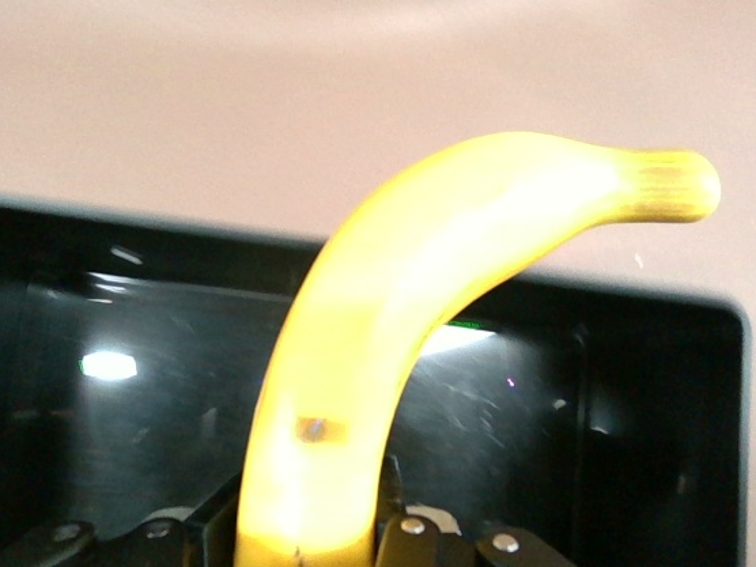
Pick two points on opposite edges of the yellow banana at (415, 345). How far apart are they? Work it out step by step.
True size: about 12.1 cm
Opposite edges: (236, 553), (589, 146)
Size in the image = sqrt((589 - 236)^2 + (553 - 146)^2) = 539 px
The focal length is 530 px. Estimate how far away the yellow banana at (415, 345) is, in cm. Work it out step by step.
Depth = focal length * true size / size in the image = 530 * 12.1 / 539 = 11.9 cm
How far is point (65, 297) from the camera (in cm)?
27.5
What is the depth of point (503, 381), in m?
0.296
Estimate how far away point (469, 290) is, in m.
0.119
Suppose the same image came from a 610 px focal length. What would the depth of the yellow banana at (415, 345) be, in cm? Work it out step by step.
Depth = focal length * true size / size in the image = 610 * 12.1 / 539 = 13.7 cm
